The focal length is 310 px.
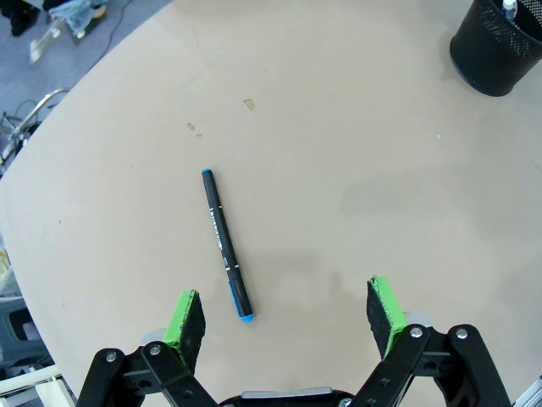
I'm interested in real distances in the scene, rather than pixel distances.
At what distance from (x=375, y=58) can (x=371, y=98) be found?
4.4 centimetres

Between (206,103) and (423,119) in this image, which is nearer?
(423,119)

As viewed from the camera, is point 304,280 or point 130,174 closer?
point 304,280

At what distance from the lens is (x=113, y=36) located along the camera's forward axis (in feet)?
4.432

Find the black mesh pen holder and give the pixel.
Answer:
(500, 47)

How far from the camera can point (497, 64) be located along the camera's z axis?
0.610 ft

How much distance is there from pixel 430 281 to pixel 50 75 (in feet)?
6.825

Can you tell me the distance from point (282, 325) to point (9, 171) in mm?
409

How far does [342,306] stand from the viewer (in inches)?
9.13

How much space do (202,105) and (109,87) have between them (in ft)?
0.415

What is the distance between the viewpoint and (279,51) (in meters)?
0.264

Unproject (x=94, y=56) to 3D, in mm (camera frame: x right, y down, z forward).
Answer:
(-972, -836, 1353)

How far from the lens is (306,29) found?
0.263 m

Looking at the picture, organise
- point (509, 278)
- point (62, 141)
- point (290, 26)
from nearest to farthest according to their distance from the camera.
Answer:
point (509, 278) → point (290, 26) → point (62, 141)

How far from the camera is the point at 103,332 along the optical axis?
264 millimetres

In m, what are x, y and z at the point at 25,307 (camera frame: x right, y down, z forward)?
(-1.117, 0.453, 1.027)

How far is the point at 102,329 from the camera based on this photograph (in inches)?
10.43

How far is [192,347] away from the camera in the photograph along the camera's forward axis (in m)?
0.116
